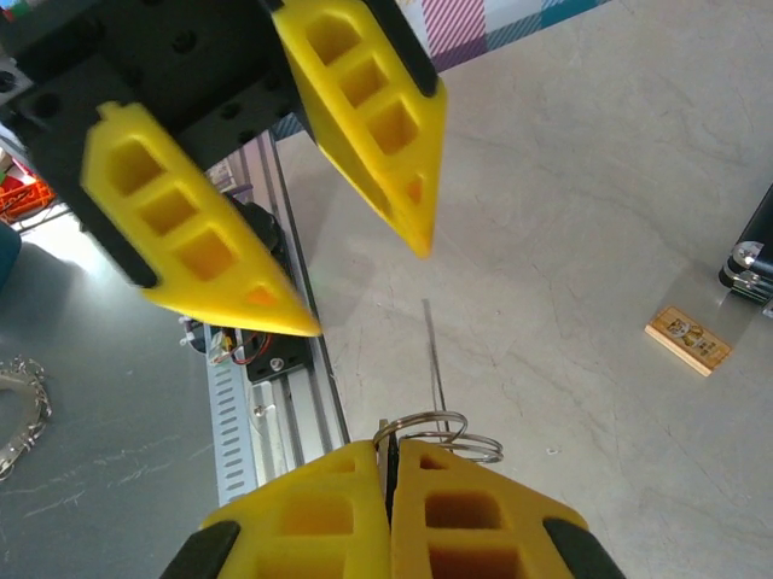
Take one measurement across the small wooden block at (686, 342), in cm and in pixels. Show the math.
Real span ≈ 3.2 cm
Edge pixels: (677, 355), (699, 325)
Apparent span = √((699 - 677)² + (355 - 325)²) = 37 px
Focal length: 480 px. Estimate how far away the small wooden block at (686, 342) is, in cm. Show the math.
Distance from the camera = focal length · real span / apparent span = 480 · 3.2 / 37 = 41.5 cm
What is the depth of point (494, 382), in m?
0.434
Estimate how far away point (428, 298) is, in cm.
49.4
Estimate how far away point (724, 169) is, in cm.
48.2
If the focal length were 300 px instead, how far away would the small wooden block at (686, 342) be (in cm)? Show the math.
Distance from the camera = focal length · real span / apparent span = 300 · 3.2 / 37 = 25.9 cm
